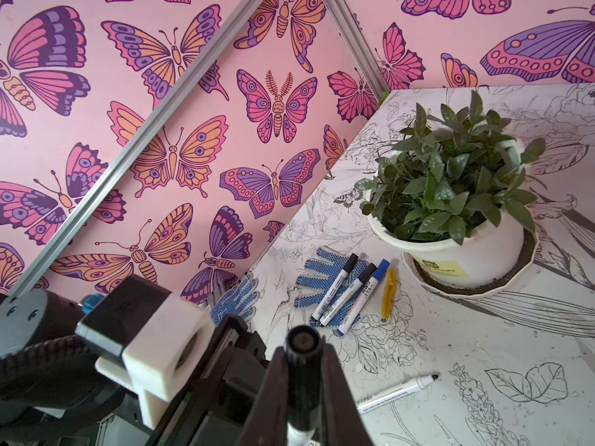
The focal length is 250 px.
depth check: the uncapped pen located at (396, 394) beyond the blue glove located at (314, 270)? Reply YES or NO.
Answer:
NO
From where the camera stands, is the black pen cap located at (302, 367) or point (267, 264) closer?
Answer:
the black pen cap located at (302, 367)
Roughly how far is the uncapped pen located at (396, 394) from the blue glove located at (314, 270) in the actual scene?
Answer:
about 25.5 cm
